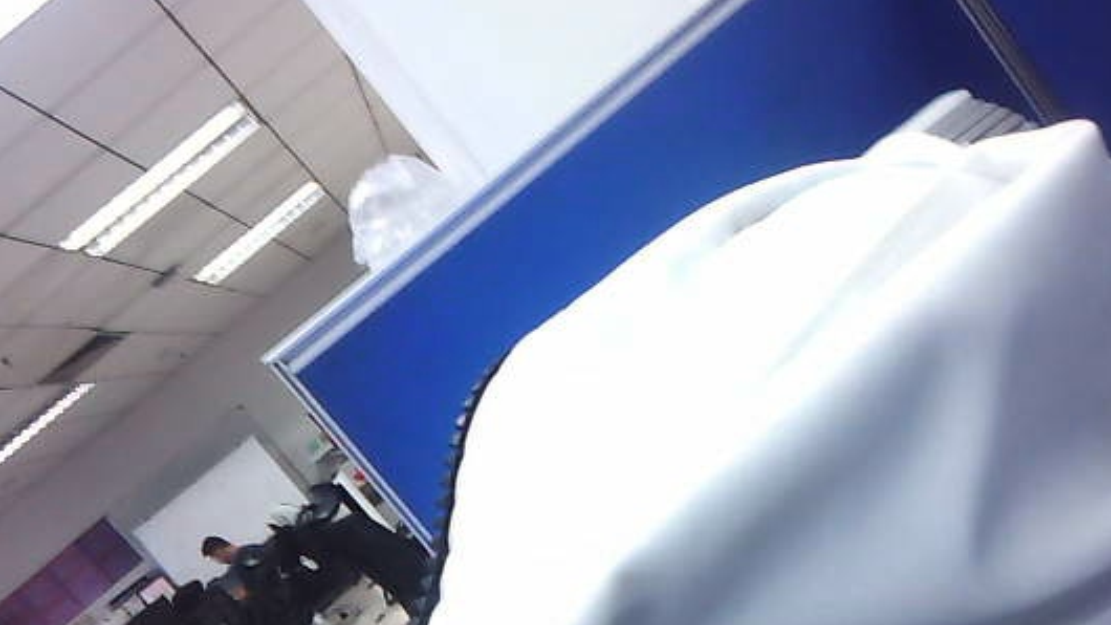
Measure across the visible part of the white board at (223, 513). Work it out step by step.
True size ≈ 65.0 cm
Opposite edges: (159, 565), (280, 468)
Apparent size = √((280 − 159)² + (565 − 468)²) = 155 px
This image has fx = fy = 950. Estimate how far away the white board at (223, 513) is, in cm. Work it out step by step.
Distance from the camera = focal length × true size ÷ apparent size = 950 × 65.0 ÷ 155 = 398.4 cm
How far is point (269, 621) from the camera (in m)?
3.520
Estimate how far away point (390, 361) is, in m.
0.671
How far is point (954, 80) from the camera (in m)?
0.673
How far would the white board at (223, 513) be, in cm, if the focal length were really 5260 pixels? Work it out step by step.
Distance from the camera = focal length × true size ÷ apparent size = 5260 × 65.0 ÷ 155 = 2205.8 cm
